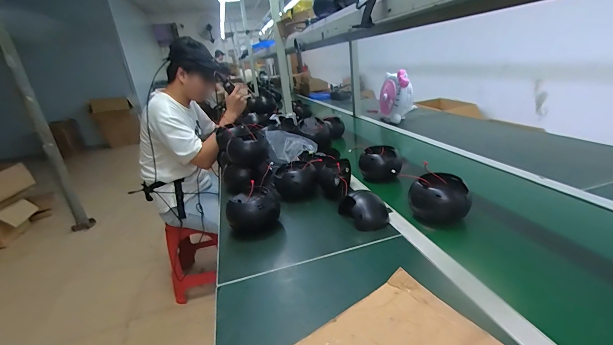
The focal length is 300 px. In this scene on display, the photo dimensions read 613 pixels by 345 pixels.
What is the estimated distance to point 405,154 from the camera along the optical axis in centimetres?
154.3

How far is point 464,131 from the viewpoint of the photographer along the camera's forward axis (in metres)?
1.542

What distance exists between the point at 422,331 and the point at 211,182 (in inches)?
50.82

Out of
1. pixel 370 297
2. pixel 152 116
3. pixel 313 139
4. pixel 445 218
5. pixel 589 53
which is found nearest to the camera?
pixel 370 297

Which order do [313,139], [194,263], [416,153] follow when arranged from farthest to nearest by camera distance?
[194,263]
[416,153]
[313,139]

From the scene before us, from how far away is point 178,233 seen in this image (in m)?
1.422

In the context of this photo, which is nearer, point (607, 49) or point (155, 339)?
point (155, 339)

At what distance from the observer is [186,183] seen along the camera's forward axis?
4.623ft

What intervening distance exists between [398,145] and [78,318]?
70.52 inches

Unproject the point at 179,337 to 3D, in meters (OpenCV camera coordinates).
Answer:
(-0.602, 0.782, 1.402)

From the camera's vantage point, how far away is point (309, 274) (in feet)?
1.835

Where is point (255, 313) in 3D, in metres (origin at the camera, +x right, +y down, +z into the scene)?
(-0.087, 0.241, 0.508)

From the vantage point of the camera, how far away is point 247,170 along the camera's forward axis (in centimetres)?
93.7

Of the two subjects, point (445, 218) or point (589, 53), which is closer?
point (445, 218)

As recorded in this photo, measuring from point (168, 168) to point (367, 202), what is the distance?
3.296 ft

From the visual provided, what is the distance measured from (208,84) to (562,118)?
2.505 m

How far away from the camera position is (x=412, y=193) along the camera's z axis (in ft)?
2.253

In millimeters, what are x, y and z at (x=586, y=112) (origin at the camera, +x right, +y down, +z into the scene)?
(1989, -426, 2109)

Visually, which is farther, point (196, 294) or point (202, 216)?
point (196, 294)

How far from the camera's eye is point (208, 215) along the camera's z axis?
1376mm

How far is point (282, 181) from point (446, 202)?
0.422m

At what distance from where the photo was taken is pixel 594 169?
1.244m

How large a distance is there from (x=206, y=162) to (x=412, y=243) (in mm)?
1055
